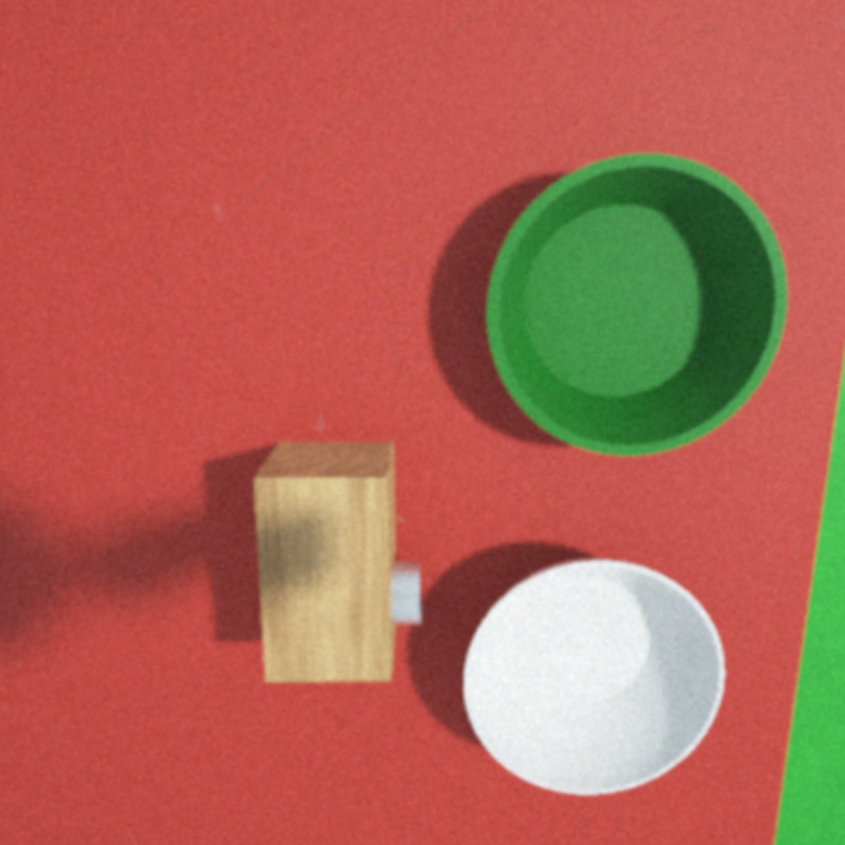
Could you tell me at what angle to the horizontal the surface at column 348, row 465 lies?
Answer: 90°
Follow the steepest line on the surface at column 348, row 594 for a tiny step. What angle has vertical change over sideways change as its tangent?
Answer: 0°
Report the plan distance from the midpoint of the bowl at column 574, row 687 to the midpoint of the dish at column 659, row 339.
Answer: 0.11 metres
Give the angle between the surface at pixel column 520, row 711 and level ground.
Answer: 54°
